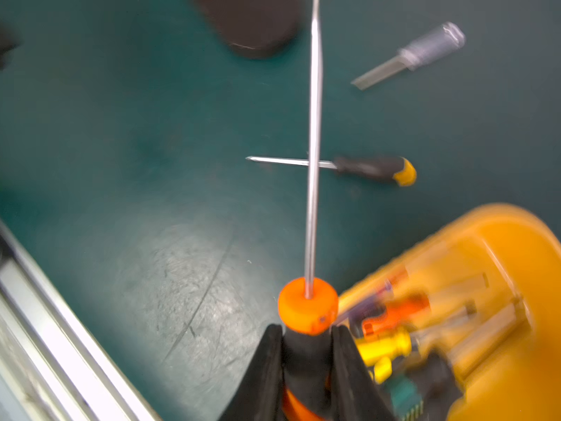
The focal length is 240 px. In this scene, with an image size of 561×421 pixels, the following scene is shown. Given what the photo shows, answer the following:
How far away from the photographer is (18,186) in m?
0.318

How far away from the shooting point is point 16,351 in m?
0.286

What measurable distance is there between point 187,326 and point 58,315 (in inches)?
5.95

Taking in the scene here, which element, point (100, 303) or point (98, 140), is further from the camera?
point (98, 140)

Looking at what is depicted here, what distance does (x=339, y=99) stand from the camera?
30.2 centimetres

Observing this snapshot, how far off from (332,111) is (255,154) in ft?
0.365

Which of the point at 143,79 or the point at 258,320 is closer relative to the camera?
the point at 258,320

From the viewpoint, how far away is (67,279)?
293mm

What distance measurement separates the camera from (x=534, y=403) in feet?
0.659

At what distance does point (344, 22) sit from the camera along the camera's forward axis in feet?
1.051

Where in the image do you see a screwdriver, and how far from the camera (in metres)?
(308, 304), 0.077 metres

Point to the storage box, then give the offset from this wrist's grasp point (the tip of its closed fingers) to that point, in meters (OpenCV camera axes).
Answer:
[555, 255], offset (0.231, -0.013, 0.097)

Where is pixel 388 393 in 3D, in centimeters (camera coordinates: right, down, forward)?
(10.3, 16.3, 22.0)

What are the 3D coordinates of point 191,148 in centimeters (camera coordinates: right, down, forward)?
(-11.3, -7.4, 30.8)

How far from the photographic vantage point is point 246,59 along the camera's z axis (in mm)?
322

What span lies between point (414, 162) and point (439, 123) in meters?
0.061

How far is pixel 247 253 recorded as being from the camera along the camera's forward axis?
0.920 ft

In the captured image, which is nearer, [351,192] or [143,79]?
[351,192]

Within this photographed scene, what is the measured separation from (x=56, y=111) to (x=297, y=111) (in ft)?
1.052
